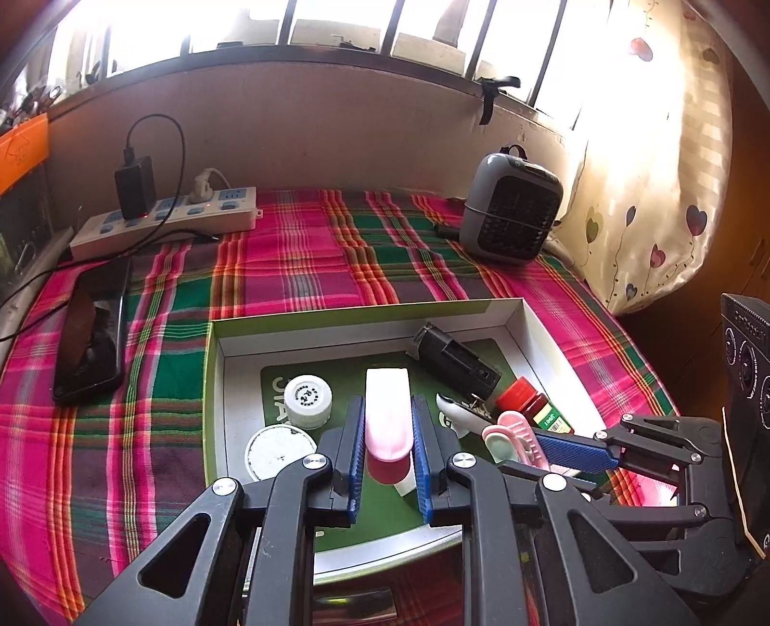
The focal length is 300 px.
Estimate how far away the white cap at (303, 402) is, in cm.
16.5
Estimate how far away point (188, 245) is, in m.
0.254
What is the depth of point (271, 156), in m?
0.343
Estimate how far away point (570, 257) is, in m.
0.440
